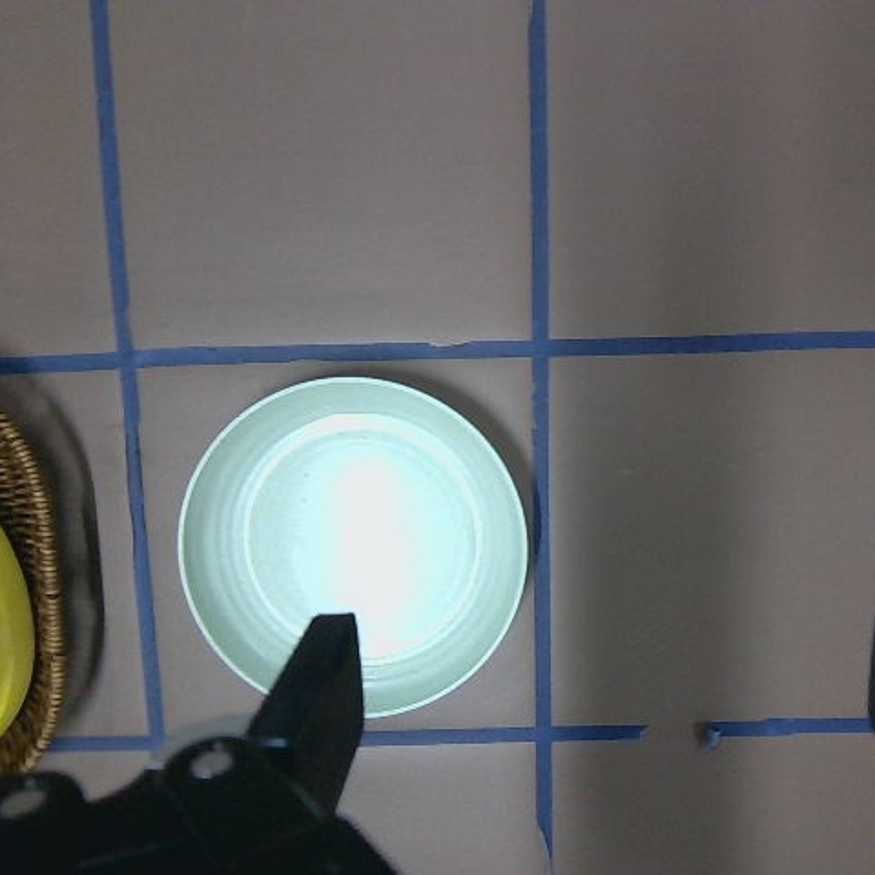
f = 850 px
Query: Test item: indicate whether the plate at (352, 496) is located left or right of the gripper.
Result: Left.
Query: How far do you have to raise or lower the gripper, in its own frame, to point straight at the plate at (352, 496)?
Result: Down by 6.8 centimeters.
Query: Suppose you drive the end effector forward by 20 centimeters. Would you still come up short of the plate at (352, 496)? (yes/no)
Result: Yes
